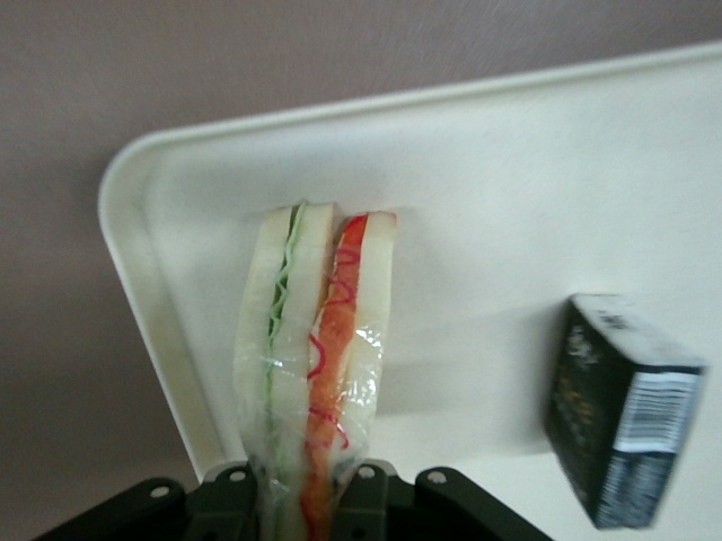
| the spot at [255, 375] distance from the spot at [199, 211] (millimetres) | 83 |
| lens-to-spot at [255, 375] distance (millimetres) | 127 |
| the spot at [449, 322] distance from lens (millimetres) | 194 |
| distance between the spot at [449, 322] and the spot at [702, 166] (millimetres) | 115 |
